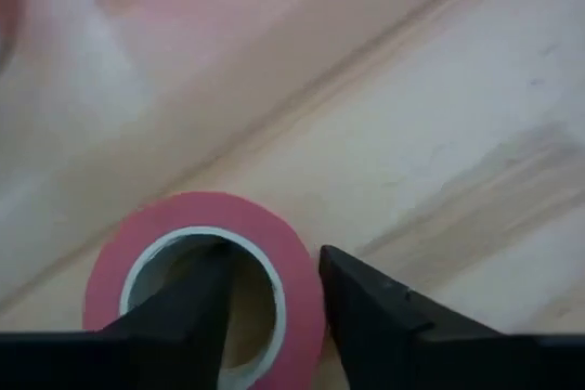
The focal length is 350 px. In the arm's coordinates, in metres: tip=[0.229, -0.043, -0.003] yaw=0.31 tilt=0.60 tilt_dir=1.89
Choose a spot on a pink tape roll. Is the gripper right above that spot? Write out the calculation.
Pink tape roll: pixel (204, 210)
Going straight down, the gripper lands at: (276, 259)
Error right in the image ≈ -0.020 m
Error up in the image ≈ 0.012 m
Image right, in the arm's axes = (cos(yaw), sin(yaw)) = (cos(0.31), sin(0.31)) = (0.952, 0.305)
Image up, in the arm's axes = (-sin(yaw), cos(yaw)) = (-0.305, 0.952)
Move = error right × image right + error up × image up = -0.020 × (0.952, 0.305) + 0.012 × (-0.305, 0.952) = (-0.023, 0.005) m
Goal = tip + move = (0.229, -0.043) + (-0.023, 0.005) = (0.206, -0.038) m
Distance to move = √((-0.023)² + 0.005²) = 0.024 m
Lined up (within 0.02 m)? 0.024 ≥ 0.02, so no
